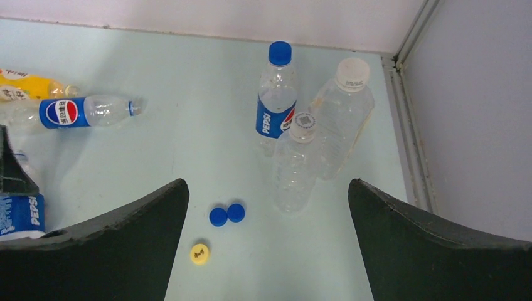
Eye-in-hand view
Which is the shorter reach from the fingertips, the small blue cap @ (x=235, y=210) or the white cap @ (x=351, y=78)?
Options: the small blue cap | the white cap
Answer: the white cap
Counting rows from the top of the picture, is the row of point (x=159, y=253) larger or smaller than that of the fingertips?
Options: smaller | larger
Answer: larger
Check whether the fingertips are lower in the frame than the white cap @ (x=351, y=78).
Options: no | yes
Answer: yes
